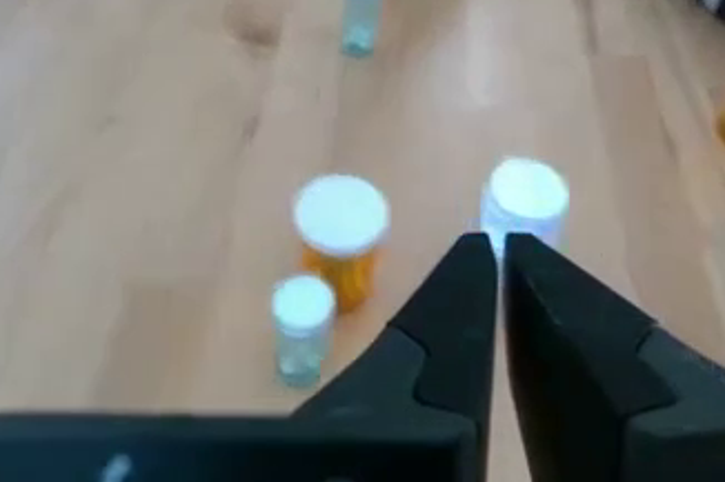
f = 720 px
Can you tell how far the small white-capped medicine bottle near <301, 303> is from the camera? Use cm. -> 31.5
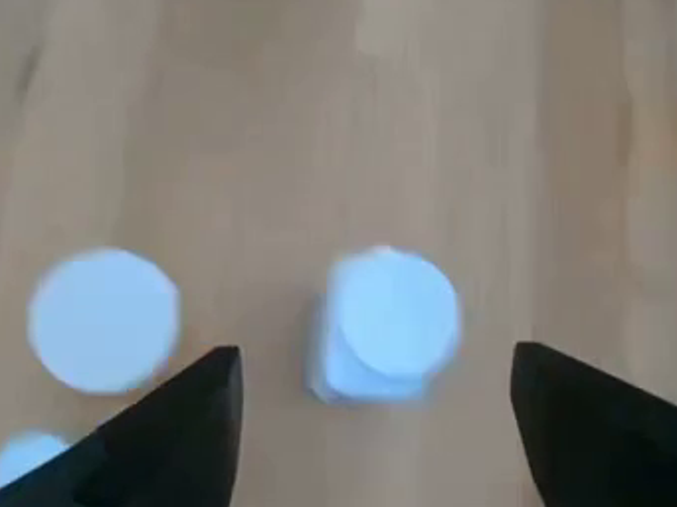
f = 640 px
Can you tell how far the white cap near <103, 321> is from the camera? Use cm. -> 19.9
